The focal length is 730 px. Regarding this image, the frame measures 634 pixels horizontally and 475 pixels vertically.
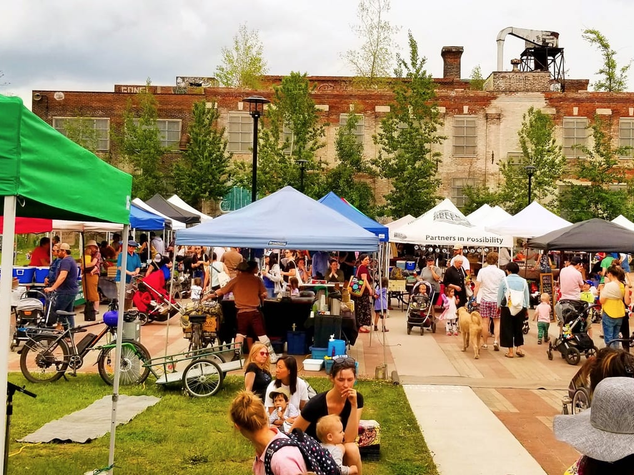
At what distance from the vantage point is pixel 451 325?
1699 centimetres

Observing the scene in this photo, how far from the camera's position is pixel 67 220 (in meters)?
6.42

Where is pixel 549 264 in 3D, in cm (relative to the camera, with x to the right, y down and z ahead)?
(855, 101, 2672)

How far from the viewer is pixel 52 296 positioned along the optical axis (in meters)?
13.8

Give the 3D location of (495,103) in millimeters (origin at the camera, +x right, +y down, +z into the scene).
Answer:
(10088, -7546, 41160)

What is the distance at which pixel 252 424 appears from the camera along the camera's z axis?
4.50 metres

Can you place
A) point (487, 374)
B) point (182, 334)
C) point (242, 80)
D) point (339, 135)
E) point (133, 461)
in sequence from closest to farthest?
1. point (133, 461)
2. point (487, 374)
3. point (182, 334)
4. point (339, 135)
5. point (242, 80)

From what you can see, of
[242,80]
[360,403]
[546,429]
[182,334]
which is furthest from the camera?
[242,80]

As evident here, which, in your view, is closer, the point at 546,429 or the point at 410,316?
the point at 546,429

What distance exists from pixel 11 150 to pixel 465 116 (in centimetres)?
3935

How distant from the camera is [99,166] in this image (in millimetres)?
5434

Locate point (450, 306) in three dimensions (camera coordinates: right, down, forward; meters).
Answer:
(3.11, 1.60, 17.04)

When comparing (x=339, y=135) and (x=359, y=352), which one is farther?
(x=339, y=135)

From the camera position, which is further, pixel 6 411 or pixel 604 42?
pixel 604 42

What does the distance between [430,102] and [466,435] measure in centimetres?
3322

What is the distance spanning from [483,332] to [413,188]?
897 inches

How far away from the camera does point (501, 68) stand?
154ft

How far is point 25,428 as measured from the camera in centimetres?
816

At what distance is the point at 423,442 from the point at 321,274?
13.3m

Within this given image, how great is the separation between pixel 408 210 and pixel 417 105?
17.4 feet

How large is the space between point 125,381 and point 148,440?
2948 millimetres

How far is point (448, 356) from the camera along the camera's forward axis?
1399 centimetres

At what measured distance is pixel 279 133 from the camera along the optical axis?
37543 mm
